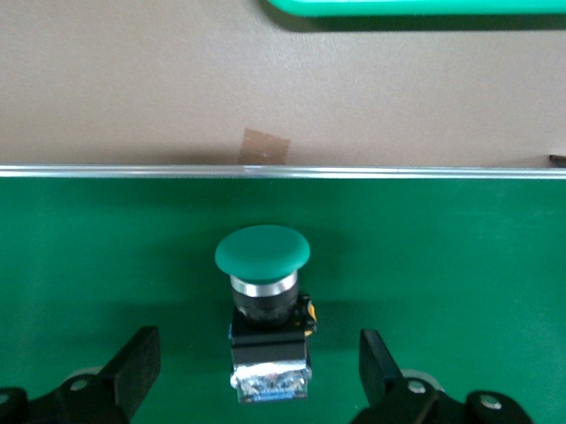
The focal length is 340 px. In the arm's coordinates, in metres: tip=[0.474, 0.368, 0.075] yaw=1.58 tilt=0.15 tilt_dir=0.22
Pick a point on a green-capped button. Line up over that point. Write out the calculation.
Green-capped button: at (262, 301)
Where the gripper would land: (262, 337)
Gap right in the image ~ 0.000 m
Gap up in the image ~ 0.027 m
Image right, in the arm's axes = (cos(yaw), sin(yaw)) = (cos(1.58), sin(1.58)) = (-0.009, 1.000)
Image up, in the arm's axes = (-sin(yaw), cos(yaw)) = (-1.000, -0.009)
Move = gap right * image right + gap up * image up = 0.000 * (-0.009, 1.000) + 0.027 * (-1.000, -0.009) = (-0.027, 0.000) m
Goal = tip + move = (0.474, 0.368) + (-0.027, 0.000) = (0.447, 0.368) m
Length of the move = sqrt((-0.027)**2 + 0.000**2) = 0.027 m
Already lined up (within 0.02 m)? 0.027 >= 0.02, so no
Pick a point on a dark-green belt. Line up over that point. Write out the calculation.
Dark-green belt: at (459, 265)
Where the gripper would land: (262, 337)
Gap right in the image ~ 0.097 m
Gap up in the image ~ 0.030 m
Image right, in the arm's axes = (cos(yaw), sin(yaw)) = (cos(1.58), sin(1.58)) = (-0.009, 1.000)
Image up, in the arm's axes = (-sin(yaw), cos(yaw)) = (-1.000, -0.009)
Move = gap right * image right + gap up * image up = 0.097 * (-0.009, 1.000) + 0.030 * (-1.000, -0.009) = (-0.031, 0.097) m
Goal = tip + move = (0.474, 0.368) + (-0.031, 0.097) = (0.443, 0.465) m
Length of the move = sqrt((-0.031)**2 + 0.097**2) = 0.102 m
Already lined up (within 0.02 m)? 0.102 >= 0.02, so no
